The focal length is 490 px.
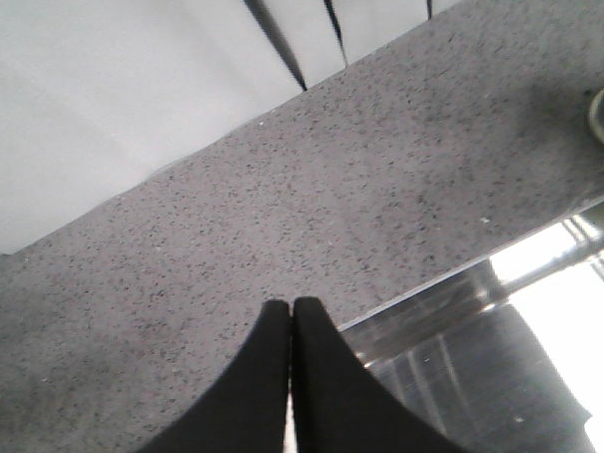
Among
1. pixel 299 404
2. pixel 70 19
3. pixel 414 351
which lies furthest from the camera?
pixel 414 351

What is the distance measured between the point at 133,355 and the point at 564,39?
0.383m

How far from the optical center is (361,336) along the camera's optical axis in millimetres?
354

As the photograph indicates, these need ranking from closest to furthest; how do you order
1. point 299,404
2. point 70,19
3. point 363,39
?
point 299,404, point 70,19, point 363,39

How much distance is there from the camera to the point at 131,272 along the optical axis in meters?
0.391

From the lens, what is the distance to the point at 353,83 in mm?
383

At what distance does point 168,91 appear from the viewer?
33.7 cm

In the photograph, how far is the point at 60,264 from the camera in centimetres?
41.1

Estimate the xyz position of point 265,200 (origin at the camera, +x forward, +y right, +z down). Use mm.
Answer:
(377, -28, -19)

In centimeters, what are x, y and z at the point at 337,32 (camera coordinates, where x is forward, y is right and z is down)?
(35.5, 2.5, -14.1)

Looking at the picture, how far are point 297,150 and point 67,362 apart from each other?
9.49 inches

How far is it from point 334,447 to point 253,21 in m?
0.298

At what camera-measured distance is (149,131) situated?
367 mm

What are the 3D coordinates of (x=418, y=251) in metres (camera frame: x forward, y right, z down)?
(0.334, 0.078, 0.017)

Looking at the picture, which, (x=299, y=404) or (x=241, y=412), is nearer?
(x=241, y=412)

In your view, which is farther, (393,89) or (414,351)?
(414,351)

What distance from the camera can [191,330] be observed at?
0.363m

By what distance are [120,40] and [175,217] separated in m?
0.150

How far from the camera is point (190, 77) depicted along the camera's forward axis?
0.333 metres

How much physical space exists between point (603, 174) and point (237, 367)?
311 mm

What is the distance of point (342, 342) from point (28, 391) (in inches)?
14.87

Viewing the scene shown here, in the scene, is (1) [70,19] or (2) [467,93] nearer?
(1) [70,19]

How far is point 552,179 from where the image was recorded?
0.323 meters
